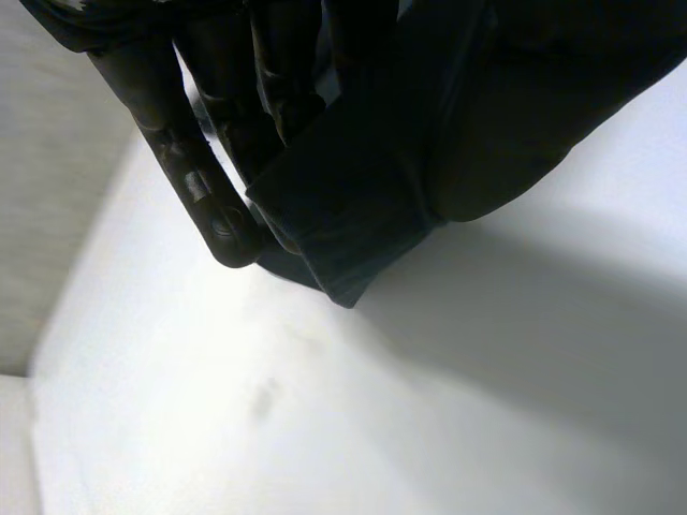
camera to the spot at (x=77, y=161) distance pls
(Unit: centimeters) It's roughly 65.0 centimeters from the lens.
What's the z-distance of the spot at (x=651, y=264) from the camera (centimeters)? Estimated at 15.8 centimeters.
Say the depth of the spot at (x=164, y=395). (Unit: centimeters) 34.2 centimeters.
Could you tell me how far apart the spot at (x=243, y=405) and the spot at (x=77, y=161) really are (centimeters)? roughly 57.2 centimeters
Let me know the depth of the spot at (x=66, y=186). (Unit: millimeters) It's roughly 649 millimeters from the lens.
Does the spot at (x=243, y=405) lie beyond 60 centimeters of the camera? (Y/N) N
